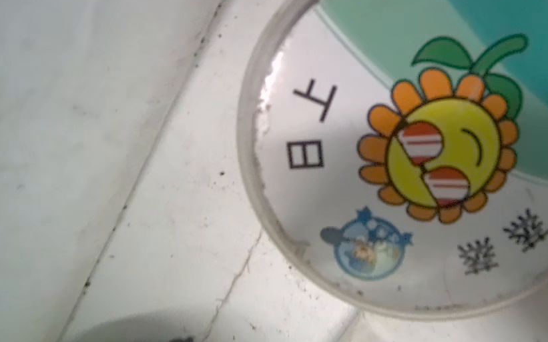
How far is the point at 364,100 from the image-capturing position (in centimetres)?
9.7

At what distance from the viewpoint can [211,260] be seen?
193mm

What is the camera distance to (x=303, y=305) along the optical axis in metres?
0.186

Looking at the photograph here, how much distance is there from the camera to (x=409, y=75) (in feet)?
0.304

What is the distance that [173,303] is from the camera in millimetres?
203

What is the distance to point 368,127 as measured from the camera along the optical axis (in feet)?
0.324

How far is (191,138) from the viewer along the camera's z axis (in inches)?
7.05

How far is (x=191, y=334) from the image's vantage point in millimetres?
204

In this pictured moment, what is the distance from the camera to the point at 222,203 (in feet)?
0.607
